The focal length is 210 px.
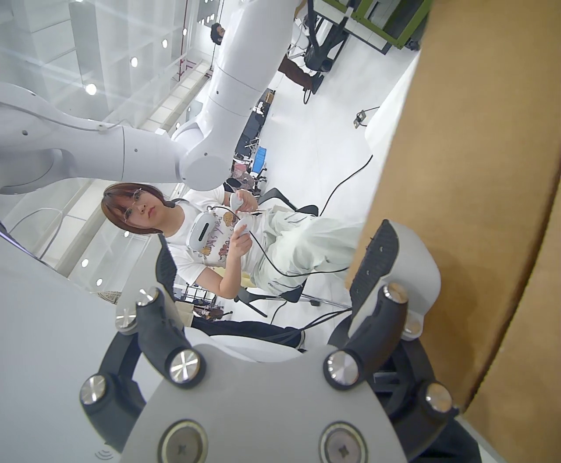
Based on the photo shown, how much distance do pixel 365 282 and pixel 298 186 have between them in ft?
7.88

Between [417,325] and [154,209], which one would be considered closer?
[417,325]

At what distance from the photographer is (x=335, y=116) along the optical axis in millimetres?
2072

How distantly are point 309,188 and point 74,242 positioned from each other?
13.552 feet

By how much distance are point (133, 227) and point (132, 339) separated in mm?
793

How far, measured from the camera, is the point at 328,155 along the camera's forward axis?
199.3 centimetres

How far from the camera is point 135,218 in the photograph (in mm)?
710

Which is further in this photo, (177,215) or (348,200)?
(348,200)

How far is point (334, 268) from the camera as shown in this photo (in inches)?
25.78

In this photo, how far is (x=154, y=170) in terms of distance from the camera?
1.216ft

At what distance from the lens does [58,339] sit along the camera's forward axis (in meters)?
0.17

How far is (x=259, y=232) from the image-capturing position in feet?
2.79

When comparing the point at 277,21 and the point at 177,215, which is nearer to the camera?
the point at 277,21

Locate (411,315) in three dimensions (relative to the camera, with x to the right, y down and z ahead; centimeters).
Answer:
(5.0, 3.4, 7.5)

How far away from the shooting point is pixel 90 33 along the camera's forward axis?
3.48m

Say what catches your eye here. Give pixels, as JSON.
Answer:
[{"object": "cardboard", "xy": [474, 175]}]

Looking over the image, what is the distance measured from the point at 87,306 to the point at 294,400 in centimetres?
26.2

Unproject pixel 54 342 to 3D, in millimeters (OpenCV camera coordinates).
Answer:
(-195, 104, 165)
